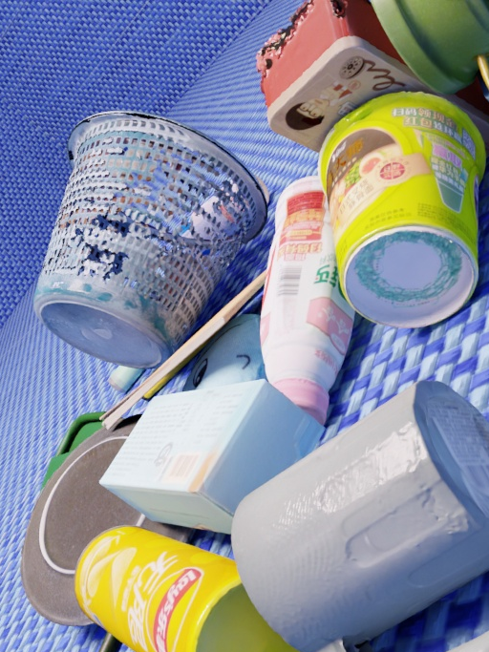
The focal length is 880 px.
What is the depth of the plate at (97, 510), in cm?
66.5
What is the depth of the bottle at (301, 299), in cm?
62.0
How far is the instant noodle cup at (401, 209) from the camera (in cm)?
54.9
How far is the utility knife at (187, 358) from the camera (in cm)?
90.4
